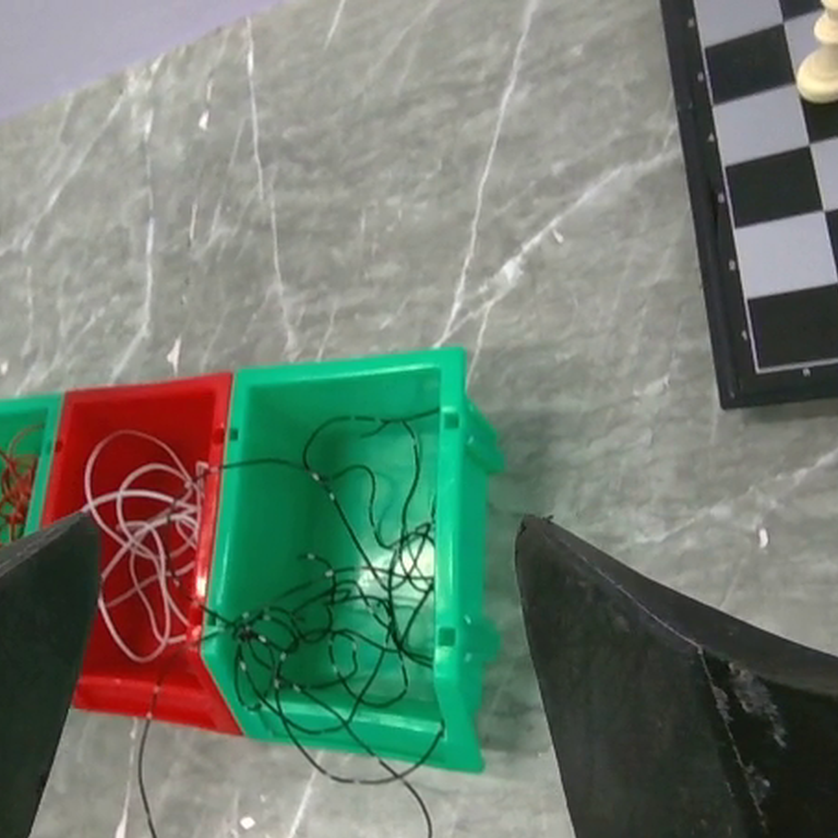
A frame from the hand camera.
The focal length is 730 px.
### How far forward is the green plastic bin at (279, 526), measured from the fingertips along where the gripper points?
12.7 cm

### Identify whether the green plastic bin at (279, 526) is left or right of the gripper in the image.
Left

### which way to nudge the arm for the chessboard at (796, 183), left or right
Right

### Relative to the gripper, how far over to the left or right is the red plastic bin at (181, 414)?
Left 8.3 cm

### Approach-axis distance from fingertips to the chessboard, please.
22.0 cm

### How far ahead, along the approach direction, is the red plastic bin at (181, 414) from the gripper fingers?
19.6 cm

